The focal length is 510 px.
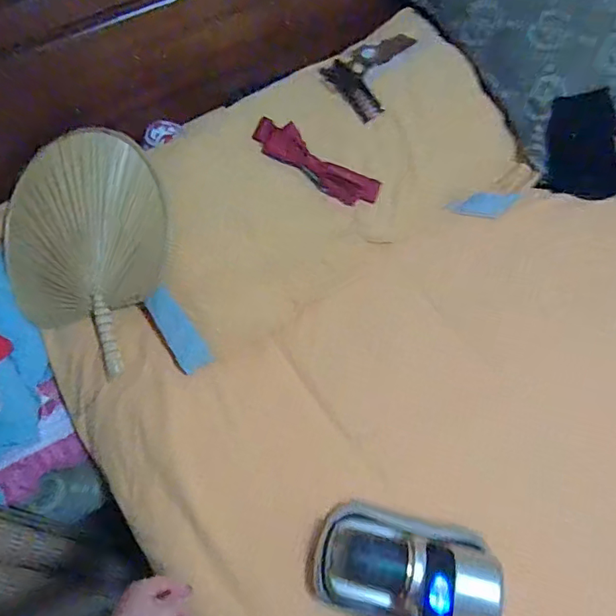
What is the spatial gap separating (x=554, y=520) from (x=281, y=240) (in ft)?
1.861

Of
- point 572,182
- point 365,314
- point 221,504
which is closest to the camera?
point 221,504

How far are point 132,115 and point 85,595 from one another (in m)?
0.805

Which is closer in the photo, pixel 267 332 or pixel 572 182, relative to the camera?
pixel 267 332

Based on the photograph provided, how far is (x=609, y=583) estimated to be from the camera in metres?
0.666

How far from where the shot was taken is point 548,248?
33.28 inches

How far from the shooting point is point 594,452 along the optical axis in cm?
71.5

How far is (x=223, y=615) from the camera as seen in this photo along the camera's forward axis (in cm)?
69.6

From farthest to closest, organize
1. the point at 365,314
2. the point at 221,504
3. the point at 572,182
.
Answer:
the point at 572,182, the point at 365,314, the point at 221,504

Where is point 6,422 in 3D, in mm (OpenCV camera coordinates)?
(-436, 165, 743)

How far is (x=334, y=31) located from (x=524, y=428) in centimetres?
78.0

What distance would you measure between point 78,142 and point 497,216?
0.671 meters

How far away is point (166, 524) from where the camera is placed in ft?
2.354

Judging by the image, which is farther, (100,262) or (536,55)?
(536,55)

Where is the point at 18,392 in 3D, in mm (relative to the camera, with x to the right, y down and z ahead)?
(-425, 124, 752)

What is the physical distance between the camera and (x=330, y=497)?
2.513 ft

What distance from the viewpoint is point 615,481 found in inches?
27.84

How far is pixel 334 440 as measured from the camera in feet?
2.570

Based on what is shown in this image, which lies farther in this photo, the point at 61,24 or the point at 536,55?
the point at 536,55

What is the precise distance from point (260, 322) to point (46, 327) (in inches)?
12.81

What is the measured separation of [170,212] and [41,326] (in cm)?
27.7

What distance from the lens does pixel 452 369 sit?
2.618 feet

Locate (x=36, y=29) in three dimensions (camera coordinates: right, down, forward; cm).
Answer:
(-39.6, -40.6, 74.9)
